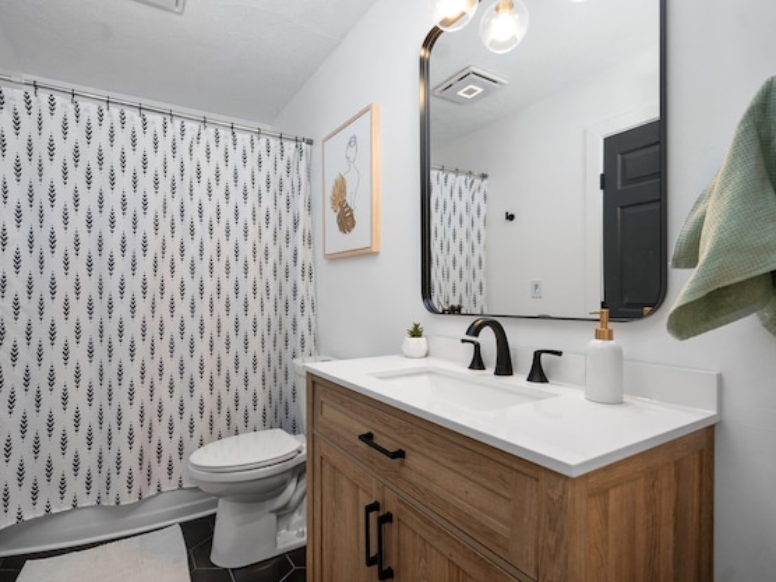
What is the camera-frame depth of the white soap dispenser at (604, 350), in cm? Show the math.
Edges: (604, 307), (604, 404)
True size across the line of sight ≈ 20.6 cm
Size in pixels = 404 - 307 = 97 px
Focal length ≈ 410 px
Distance from the camera = focal length × true size / size in pixels = 410 × 20.6 / 97 = 87.1 cm
